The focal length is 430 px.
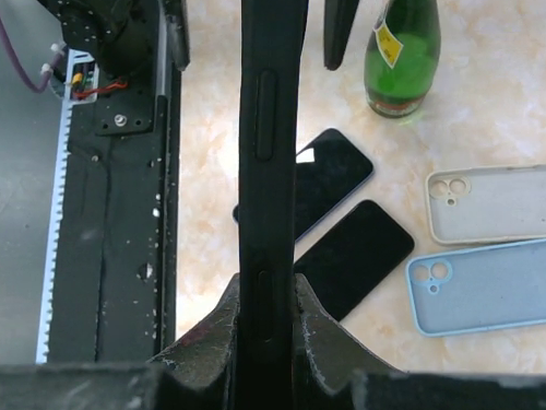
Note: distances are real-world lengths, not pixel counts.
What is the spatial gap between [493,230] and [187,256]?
30.9 cm

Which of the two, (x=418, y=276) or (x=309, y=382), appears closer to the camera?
(x=309, y=382)

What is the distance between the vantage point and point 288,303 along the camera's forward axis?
96mm

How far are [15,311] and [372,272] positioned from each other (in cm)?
37.9

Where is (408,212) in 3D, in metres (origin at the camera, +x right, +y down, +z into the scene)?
(0.137, 0.008, 0.429)

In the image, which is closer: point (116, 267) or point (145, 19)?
point (116, 267)

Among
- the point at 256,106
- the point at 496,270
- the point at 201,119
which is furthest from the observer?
the point at 201,119

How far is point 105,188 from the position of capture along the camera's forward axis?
1.593 ft

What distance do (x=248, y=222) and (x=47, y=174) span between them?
1.596 ft

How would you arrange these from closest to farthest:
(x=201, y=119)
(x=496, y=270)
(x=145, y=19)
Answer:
(x=496, y=270)
(x=201, y=119)
(x=145, y=19)

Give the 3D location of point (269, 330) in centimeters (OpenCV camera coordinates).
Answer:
(-0.1, 2.8, 9.5)

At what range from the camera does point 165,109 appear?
510 millimetres

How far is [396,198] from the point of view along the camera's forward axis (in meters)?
0.435

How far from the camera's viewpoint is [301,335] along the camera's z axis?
9.2 cm

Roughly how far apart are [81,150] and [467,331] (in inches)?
17.98

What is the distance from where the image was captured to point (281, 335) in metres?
0.096

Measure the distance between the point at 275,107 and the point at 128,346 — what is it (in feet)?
1.324

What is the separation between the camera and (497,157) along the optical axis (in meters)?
0.432

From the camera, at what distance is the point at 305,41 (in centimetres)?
51.1

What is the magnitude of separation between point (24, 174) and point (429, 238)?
46.1cm

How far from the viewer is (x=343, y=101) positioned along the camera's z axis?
18.86 inches

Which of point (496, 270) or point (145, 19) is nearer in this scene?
point (496, 270)

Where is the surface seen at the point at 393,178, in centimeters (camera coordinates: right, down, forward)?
(12.5, -2.7, 44.2)
